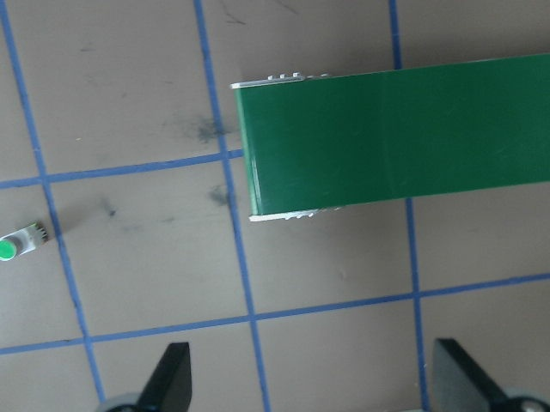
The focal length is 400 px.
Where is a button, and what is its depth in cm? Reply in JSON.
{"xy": [16, 244], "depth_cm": 48.9}
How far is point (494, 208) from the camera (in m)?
0.555
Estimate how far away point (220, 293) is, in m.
0.567
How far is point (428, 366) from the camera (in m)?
0.600
